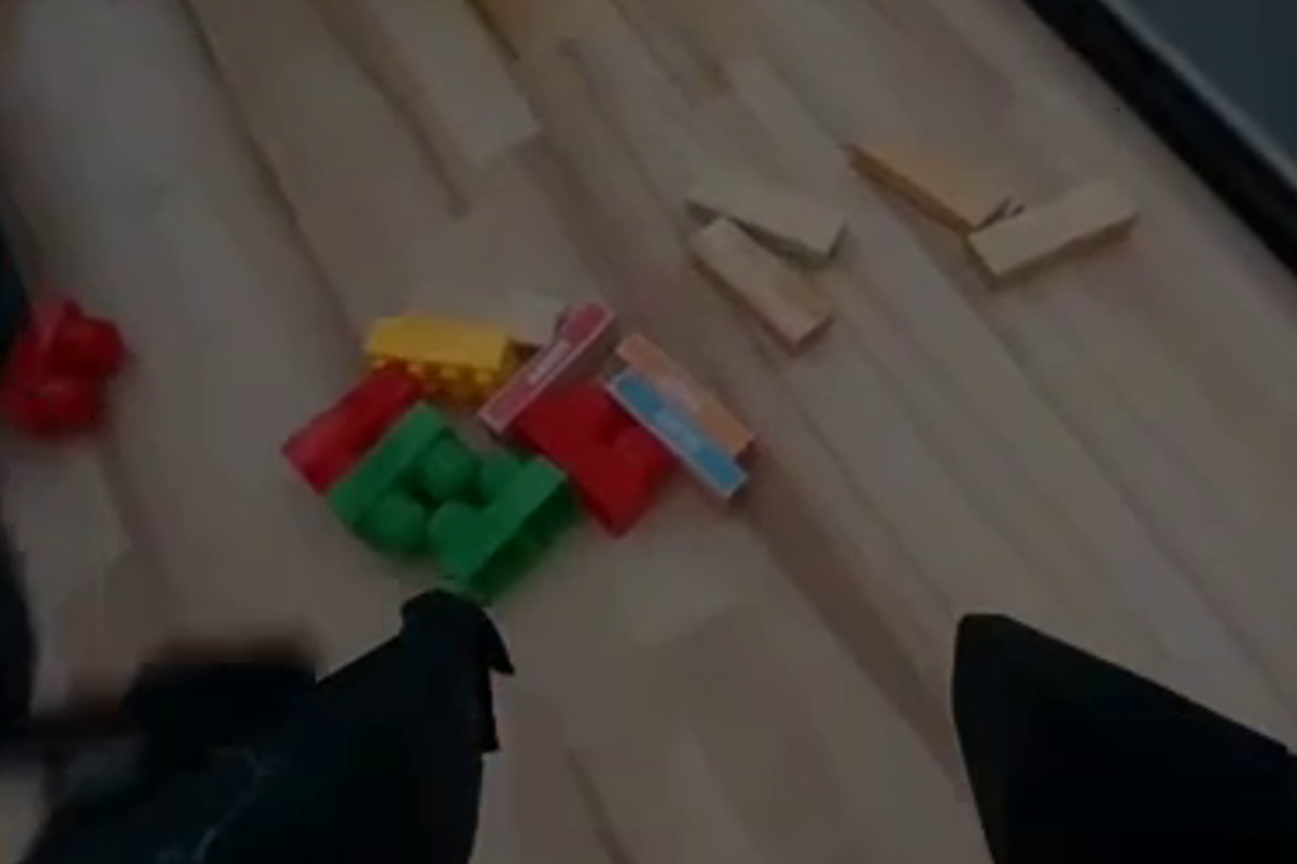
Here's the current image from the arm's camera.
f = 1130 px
[INFO] width across the smooth red plastic brick seen at (577, 432): 39 mm
[INFO] the green block seen at (494, 539) distance from lens: 470 mm
[INFO] the smooth red plastic brick seen at (577, 432) longest dimension: 70 mm
[INFO] distance from camera to the smooth red plastic brick seen at (577, 432): 494 mm
